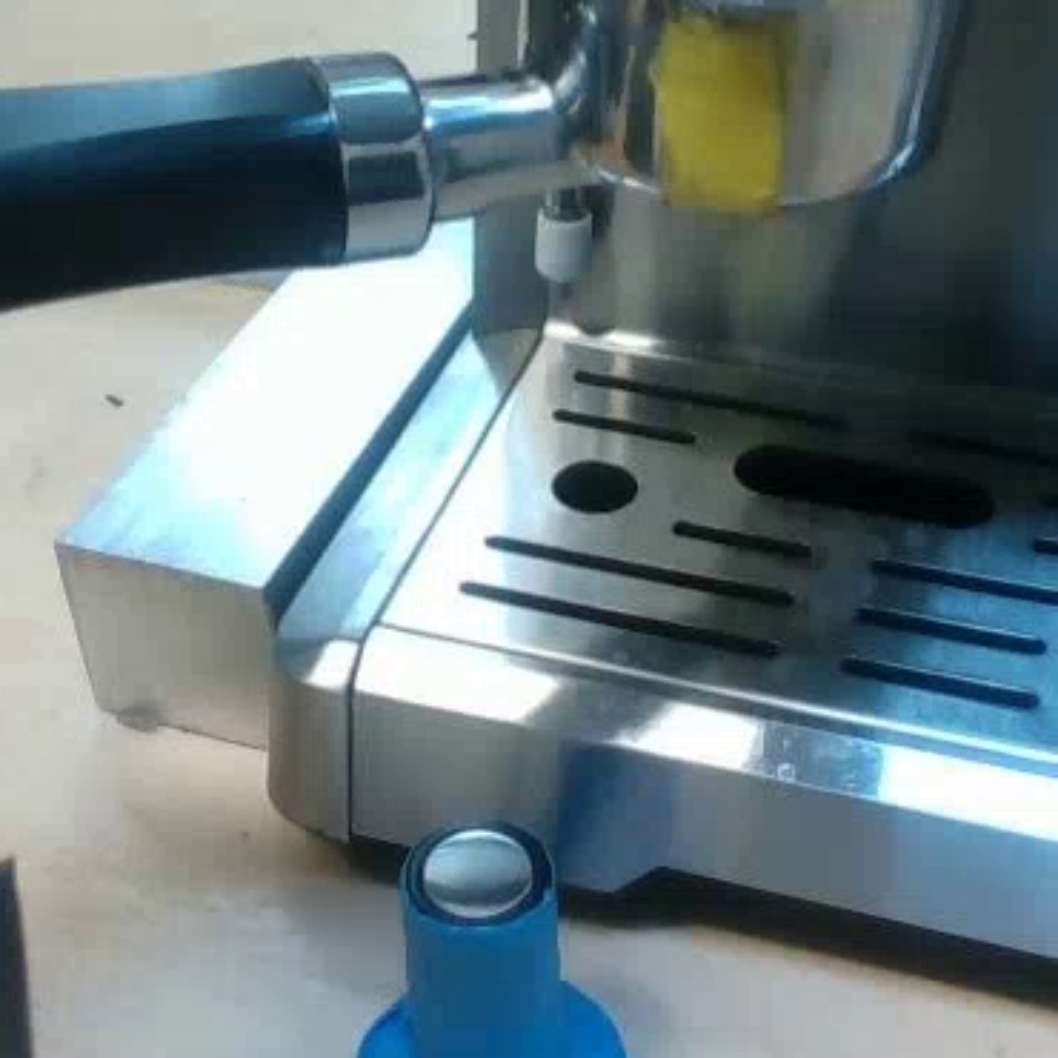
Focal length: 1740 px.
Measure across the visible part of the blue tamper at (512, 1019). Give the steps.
Real span: about 4.3 cm
Edge pixels: (378, 1019), (610, 1019)
Apparent span = 610 - 378 = 232 px
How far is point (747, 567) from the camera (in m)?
0.36
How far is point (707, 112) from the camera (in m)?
0.21
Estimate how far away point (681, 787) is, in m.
0.33
